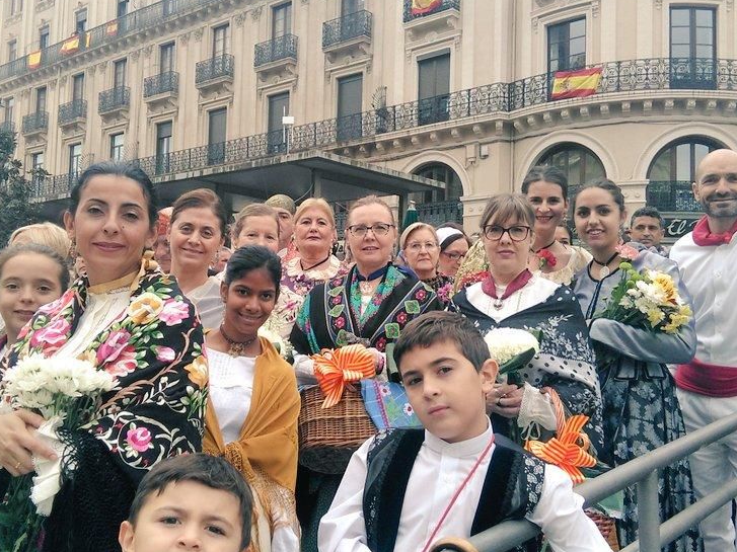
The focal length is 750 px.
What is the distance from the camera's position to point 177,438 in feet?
6.95

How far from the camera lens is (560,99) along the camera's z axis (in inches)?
831

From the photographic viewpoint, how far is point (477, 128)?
886 inches

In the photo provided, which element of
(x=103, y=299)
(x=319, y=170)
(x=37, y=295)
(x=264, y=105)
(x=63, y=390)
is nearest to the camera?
(x=63, y=390)

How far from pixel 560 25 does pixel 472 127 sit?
376cm

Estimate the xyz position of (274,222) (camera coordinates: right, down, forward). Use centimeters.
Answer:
(-56, -32, 442)

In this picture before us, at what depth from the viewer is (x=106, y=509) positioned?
207cm

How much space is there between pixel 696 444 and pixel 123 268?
2018 millimetres

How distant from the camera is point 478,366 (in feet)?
7.69

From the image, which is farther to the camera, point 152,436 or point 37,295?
point 37,295

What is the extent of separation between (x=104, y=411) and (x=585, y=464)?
1.54 meters

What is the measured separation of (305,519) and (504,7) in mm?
21651

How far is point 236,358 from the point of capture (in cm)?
289

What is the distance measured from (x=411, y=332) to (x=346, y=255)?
5770mm

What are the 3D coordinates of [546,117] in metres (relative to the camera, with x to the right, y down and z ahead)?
(5.04, -4.48, 21.42)

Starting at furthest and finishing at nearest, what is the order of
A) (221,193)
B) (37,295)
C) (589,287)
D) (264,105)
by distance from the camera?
(264,105), (221,193), (589,287), (37,295)

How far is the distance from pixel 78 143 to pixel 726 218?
34.9m

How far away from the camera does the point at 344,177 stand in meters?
16.6

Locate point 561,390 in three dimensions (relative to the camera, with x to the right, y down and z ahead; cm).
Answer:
(78, 47, 311)

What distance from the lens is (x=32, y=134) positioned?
3664 centimetres

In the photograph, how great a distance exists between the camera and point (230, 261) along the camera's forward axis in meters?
2.96

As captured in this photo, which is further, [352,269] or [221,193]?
[221,193]
